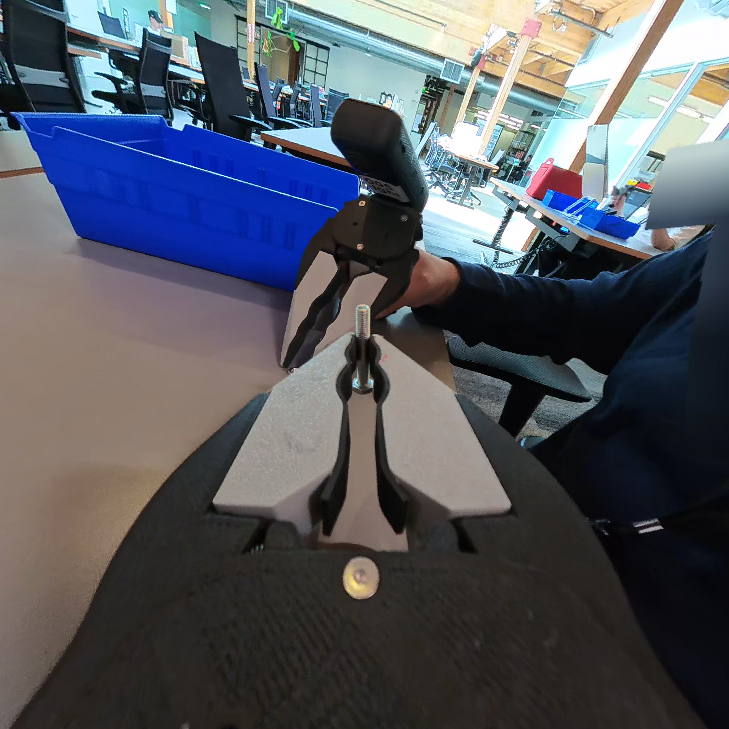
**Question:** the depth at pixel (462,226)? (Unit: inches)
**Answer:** 178.8 in.

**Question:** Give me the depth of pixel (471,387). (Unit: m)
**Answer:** 1.590 m.

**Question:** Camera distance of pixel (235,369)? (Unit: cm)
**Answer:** 24.0 cm.

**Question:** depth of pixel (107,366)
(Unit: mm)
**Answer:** 212 mm.

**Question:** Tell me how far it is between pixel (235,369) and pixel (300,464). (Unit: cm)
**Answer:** 18.9 cm.

